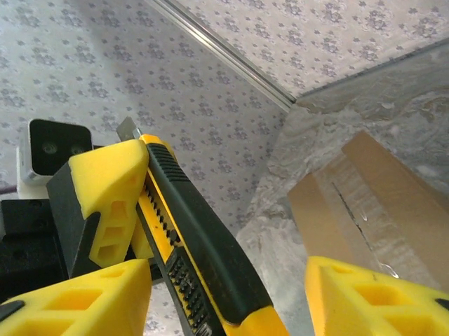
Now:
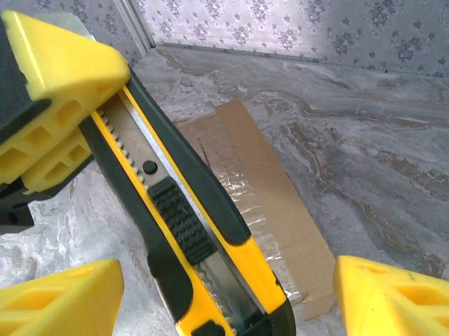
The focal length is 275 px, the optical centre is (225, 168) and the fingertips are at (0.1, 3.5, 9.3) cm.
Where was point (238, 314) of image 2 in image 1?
out of view
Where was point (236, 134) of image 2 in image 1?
[367, 167]
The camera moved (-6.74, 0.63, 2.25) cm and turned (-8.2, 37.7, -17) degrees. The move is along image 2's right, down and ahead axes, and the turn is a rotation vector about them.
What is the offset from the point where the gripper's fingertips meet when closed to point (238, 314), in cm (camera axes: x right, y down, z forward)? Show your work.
Match in image 1: out of view, so can't triangulate
Depth ≈ 8.5 cm
Right of the camera = (x − centre x) × depth / focal length = (238 − 225) × 8.5 / 275 = 0.4 cm
Down from the camera = (y − centre y) × depth / focal length = (314 − 168) × 8.5 / 275 = 4.5 cm
From the fingertips = (right, down, depth) − fingertips = (0.4, 4.5, 8.5) − (0.1, 3.5, 9.3) = (0.3, 1.0, -0.8) cm
Would closing now pinch that exact spot? yes
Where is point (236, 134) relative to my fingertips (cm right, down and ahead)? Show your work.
Match in image 1: (367, 167)
Lens distortion: small
With the camera's turn undone = (367, 167) rotated by (8.2, -37.7, 17) degrees = (177, 140)
Parallax in x = 177 − 236 = -59 px
Pixels from centre = 177 − 225 = -48 px
Depth = (focal length × move right − pixels from centre × move ahead) / parallax = (275 × (-6.74) − (-48) × 2.25) / (-59) = (-1853.5 − (-108)) / (-59) = -1745.5 / (-59) = 29.6 cm
Right of the camera = (x − centre x) × depth / focal length = (236 − 225) × 29.6 / 275 = 1.2 cm
Down from the camera = (y − centre y) × depth / focal length = (134 − 168) × 29.6 / 275 = -3.7 cm
From the fingertips = (right, down, depth) − fingertips = (1.2, -3.7, 29.6) − (0.1, 3.5, 9.3) = (1.1, -7.2, 20.3) cm
Would closing now pinch that exact spot? no
